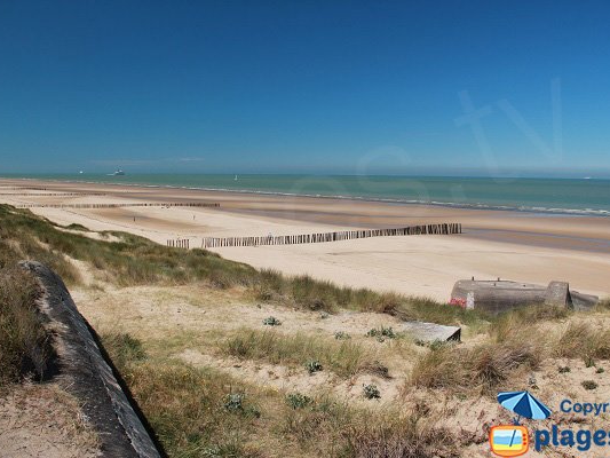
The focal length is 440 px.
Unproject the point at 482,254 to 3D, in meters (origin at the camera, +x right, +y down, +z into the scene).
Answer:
(10.56, 1.54, 25.92)

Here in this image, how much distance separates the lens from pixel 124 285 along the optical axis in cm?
1135

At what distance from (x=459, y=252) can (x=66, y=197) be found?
211ft

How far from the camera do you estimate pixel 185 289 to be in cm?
1131

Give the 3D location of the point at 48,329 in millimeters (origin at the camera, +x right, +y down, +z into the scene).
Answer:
(-2973, 1163, 5118)

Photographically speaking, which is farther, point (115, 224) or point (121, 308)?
point (115, 224)

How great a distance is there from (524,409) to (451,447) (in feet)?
3.72

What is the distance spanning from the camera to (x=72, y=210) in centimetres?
4916

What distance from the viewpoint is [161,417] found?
4.81 metres

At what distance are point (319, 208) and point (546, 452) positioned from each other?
5189cm

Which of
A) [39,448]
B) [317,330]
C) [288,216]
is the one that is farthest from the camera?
[288,216]

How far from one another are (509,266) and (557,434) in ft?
64.6

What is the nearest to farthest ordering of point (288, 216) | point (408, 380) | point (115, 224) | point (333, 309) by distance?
point (408, 380)
point (333, 309)
point (115, 224)
point (288, 216)

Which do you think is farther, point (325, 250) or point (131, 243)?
point (325, 250)

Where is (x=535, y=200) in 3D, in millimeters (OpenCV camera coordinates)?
(37027, -4497, 69995)

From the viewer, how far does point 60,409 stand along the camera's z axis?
146 inches

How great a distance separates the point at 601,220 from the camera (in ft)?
147

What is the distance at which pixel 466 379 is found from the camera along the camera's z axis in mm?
5592

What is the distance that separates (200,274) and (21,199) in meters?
62.3

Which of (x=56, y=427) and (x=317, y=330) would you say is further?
(x=317, y=330)

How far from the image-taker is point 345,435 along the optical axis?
180 inches

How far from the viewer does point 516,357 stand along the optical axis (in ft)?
19.5

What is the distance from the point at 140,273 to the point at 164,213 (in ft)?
124
